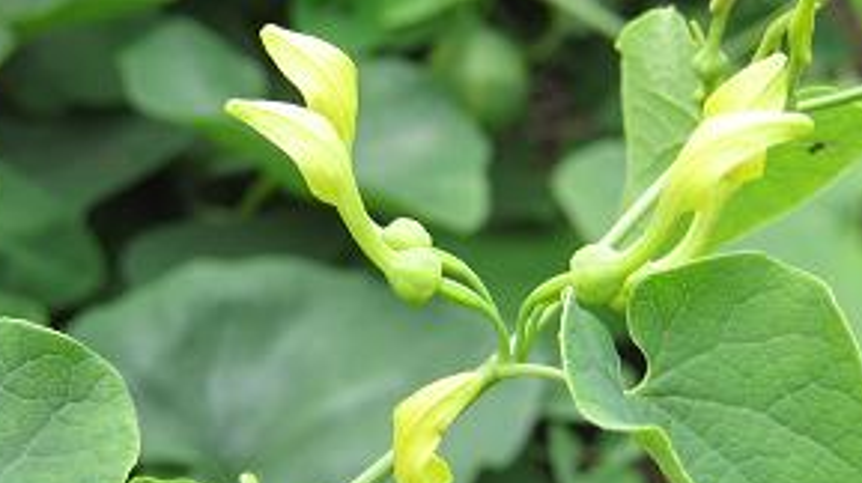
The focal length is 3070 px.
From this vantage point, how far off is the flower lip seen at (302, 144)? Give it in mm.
About 328mm.
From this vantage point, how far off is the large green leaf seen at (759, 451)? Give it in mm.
About 333mm.
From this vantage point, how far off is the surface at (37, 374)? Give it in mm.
About 343mm.
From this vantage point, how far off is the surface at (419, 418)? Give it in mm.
About 319mm.
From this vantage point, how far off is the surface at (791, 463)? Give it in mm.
About 331mm.
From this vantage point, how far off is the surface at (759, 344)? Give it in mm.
About 334mm.
